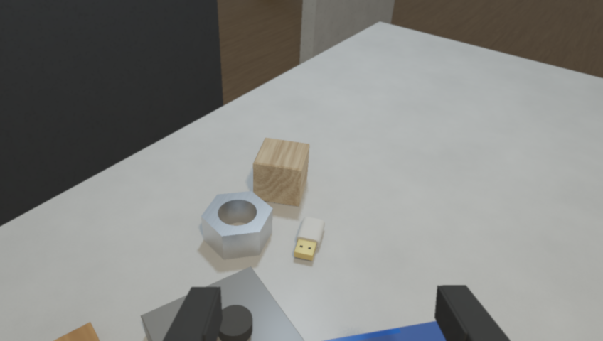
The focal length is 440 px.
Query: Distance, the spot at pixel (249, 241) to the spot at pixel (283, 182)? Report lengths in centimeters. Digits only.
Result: 5.3
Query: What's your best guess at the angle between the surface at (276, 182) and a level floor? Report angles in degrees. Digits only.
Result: 90
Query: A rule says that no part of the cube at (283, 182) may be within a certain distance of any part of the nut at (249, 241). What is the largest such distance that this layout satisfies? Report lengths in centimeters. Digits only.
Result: 1.4
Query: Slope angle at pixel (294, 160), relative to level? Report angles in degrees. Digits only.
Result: 0
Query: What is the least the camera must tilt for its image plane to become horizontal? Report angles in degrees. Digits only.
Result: 53
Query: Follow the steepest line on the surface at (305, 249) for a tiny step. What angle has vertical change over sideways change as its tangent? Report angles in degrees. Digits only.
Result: 0
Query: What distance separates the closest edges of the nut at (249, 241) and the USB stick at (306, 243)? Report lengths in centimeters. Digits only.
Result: 1.8
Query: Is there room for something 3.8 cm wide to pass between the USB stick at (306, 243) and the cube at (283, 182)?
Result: No.
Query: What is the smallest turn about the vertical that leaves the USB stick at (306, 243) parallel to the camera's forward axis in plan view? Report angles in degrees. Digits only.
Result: 11
